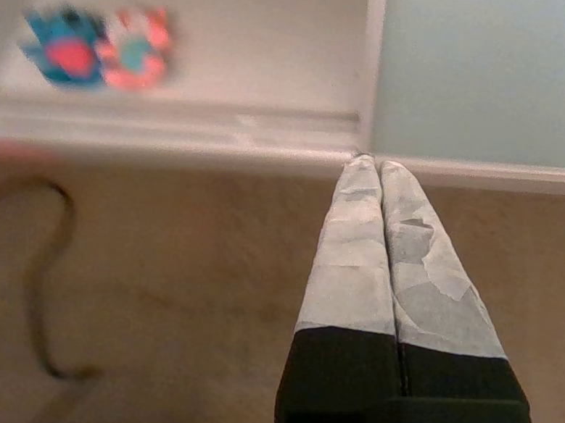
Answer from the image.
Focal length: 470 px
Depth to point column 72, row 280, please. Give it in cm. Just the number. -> 92.2
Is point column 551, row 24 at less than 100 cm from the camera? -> yes
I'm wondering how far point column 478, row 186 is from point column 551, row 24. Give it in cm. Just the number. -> 43.4
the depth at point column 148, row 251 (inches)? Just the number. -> 36.5
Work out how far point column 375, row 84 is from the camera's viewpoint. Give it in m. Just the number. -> 0.647
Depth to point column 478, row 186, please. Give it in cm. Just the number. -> 89.3
